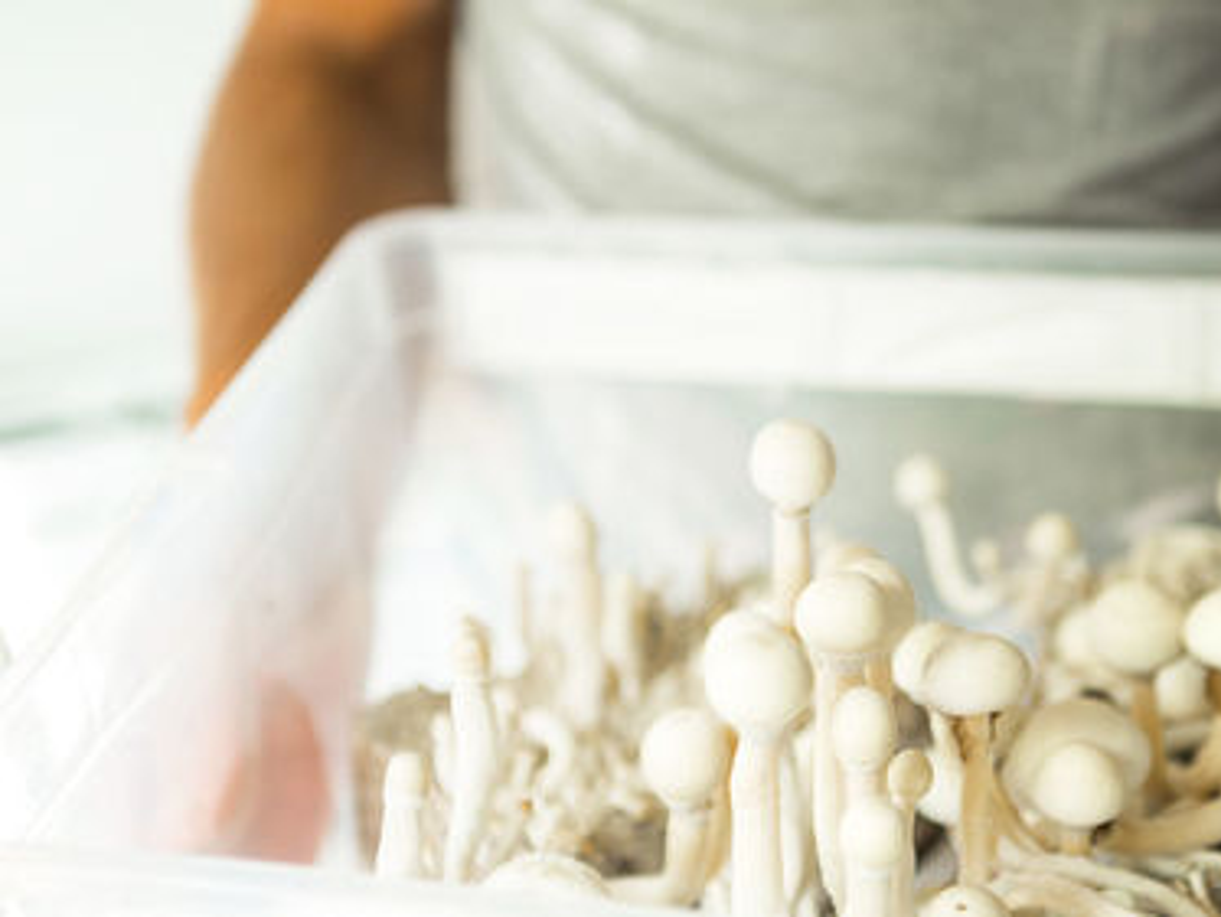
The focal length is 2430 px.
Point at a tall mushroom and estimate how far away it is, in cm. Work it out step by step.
Location: (791, 497)
Endpoints: (785, 624), (791, 422)
Apparent size = √((791 − 785)² + (624 − 422)²) = 202 px
Real size ≈ 5.0 cm
Depth = focal length × real size ÷ apparent size = 2430 × 5.0 ÷ 202 = 60.1 cm
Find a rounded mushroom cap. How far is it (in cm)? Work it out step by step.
Location: (1075, 729)
Endpoints: (1010, 745), (1144, 735)
Apparent size = √((1144 − 1010)² + (745 − 735)²) = 134 px
Real size ≈ 3.5 cm
Depth = focal length × real size ÷ apparent size = 2430 × 3.5 ÷ 134 = 63.5 cm
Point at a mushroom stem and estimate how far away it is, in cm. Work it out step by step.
Location: (974, 801)
Endpoints: (974, 716), (974, 882)
Apparent size = 882 − 716 = 166 px
Real size ≈ 4.3 cm
Depth = focal length × real size ÷ apparent size = 2430 × 4.3 ÷ 166 = 62.9 cm
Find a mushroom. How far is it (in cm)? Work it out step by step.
Location: (837, 667)
Endpoints: (824, 885), (843, 572)
Apparent size = √((843 − 824)² + (885 − 572)²) = 314 px
Real size ≈ 7.3 cm
Depth = focal length × real size ÷ apparent size = 2430 × 7.3 ÷ 314 = 56.5 cm
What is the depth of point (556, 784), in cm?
72.2
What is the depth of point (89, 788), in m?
0.68
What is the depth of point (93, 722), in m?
0.68
